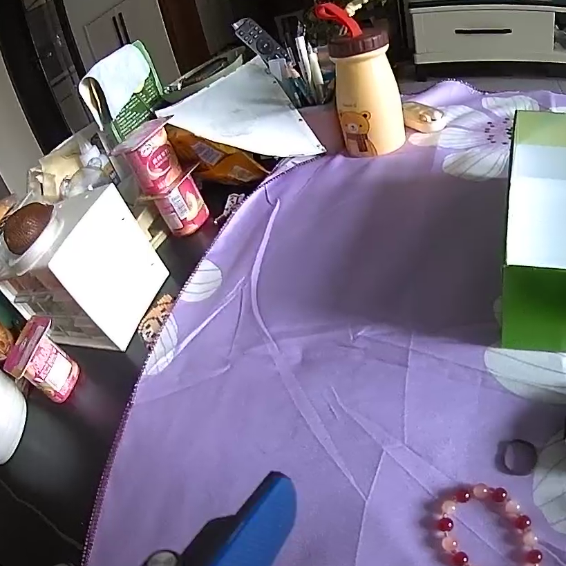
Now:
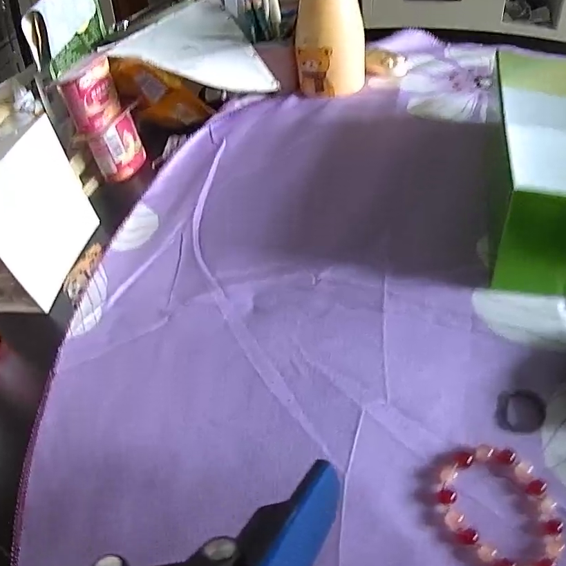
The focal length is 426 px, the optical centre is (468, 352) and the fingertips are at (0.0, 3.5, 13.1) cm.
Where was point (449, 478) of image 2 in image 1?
[449, 509]
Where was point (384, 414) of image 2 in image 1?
[401, 455]
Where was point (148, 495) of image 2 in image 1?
[206, 507]
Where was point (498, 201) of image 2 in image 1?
[505, 269]
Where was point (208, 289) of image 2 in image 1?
[263, 341]
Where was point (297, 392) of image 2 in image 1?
[332, 433]
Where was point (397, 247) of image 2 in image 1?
[423, 305]
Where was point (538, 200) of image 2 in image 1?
[530, 272]
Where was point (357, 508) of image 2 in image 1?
[372, 530]
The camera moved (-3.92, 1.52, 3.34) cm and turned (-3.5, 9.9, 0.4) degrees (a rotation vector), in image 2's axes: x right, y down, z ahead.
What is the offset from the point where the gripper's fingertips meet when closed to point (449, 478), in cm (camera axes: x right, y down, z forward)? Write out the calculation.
Match in image 1: (449, 509)
Lens distortion: small
Without the rotation = (449, 509) rotated by (3.5, -9.9, -0.4) degrees = (376, 484)
Disparity in x = 376 - 449 = -73 px
Pixels from centre = 376 - 468 = -92 px
Depth = (focal length * move right - pixels from centre * move ahead) / disparity = (426 * (-3.92) - (-92) * 3.34) / (-73) = (-1669.92 - (-307.28)) / (-73) = -1362.64 / (-73) = 18.7 cm
Right of the camera: about -0.8 cm
Down from the camera: about 5.7 cm
From the fingertips = (right, down, depth) - fingertips = (-0.8, 5.7, 18.7) - (0.0, 3.5, 13.1) = (-0.8, 2.2, 5.6) cm
If I closed now, would that point be between the fingertips? no
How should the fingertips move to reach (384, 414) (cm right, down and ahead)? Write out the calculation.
Match in image 1: (401, 455)
Lens distortion: small
Without the rotation = (401, 455) rotated by (3.5, -9.9, -0.4) degrees = (325, 432)
Disparity in x = 325 - 384 = -59 px
Pixels from centre = 325 - 468 = -143 px
Depth = (focal length * move right - pixels from centre * move ahead) / disparity = (426 * (-3.92) - (-143) * 3.34) / (-59) = (-1669.92 - (-477.62)) / (-59) = -1192.3 / (-59) = 20.2 cm
Right of the camera = (x - centre x) * depth / focal length = (384 - 468) * 20.2 / 426 = -4.0 cm
Down from the camera = (y - centre y) * depth / focal length = (414 - 352) * 20.2 / 426 = 2.9 cm
From the fingertips = (right, down, depth) - fingertips = (-4.0, 2.9, 20.2) - (0.0, 3.5, 13.1) = (-4.0, -0.6, 7.1) cm
If I closed now, would that point be between the fingertips? no
